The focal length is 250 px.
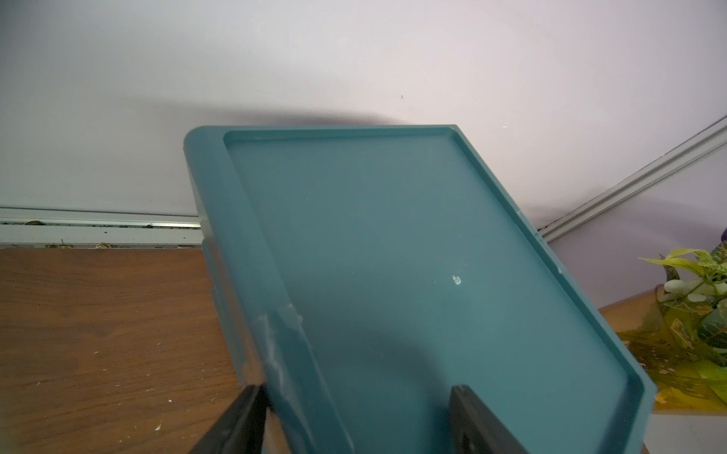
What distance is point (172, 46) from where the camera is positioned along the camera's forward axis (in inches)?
7.03

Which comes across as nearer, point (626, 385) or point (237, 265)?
point (237, 265)

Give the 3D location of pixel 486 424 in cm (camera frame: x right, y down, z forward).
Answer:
(3.2, 4.6, 6.6)

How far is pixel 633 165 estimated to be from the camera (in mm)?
464

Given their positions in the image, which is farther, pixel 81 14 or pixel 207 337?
pixel 207 337

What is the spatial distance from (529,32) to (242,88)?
0.259m

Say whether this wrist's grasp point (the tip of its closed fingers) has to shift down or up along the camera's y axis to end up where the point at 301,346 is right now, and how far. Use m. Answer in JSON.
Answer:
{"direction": "up", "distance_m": 0.020}

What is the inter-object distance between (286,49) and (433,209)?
0.164 metres

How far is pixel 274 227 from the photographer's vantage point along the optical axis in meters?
0.102

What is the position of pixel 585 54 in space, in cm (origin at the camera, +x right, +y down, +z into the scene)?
(23.2, -17.9, 26.4)

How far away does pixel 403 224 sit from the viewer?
0.135 meters

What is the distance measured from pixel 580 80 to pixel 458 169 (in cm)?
23.8

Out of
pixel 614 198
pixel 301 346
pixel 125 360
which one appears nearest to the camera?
pixel 301 346

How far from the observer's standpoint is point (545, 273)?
0.164 meters

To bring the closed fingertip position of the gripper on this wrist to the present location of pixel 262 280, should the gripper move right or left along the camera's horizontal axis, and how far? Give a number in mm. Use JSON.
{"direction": "left", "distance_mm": 33}

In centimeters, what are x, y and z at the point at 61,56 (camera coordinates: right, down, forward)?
(-19.9, -11.3, 16.9)

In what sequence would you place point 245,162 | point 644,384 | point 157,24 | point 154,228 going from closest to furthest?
1. point 245,162
2. point 644,384
3. point 157,24
4. point 154,228

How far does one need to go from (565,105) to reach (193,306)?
0.488m

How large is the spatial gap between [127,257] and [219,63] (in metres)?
0.211

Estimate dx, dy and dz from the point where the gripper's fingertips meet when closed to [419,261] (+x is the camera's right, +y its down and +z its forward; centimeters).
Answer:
(2.8, -3.9, 3.1)

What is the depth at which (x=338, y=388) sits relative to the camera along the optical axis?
0.279 feet

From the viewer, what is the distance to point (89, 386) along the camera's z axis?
21.2 centimetres

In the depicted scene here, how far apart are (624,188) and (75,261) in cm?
83.4

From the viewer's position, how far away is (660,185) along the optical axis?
1.507 feet

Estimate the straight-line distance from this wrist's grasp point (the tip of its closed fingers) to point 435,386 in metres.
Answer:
0.028

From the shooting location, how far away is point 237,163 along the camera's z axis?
0.111 metres

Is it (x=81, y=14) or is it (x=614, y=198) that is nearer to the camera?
(x=81, y=14)
